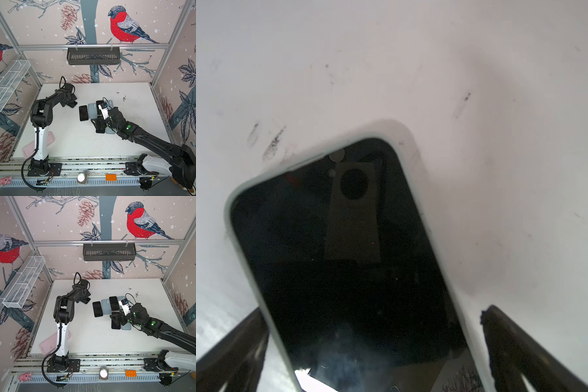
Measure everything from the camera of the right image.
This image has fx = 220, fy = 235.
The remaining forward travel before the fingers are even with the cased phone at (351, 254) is 0.9 cm.
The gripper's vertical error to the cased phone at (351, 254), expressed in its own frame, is 2.4 cm up.
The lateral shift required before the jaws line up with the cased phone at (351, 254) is 1.0 cm to the left.
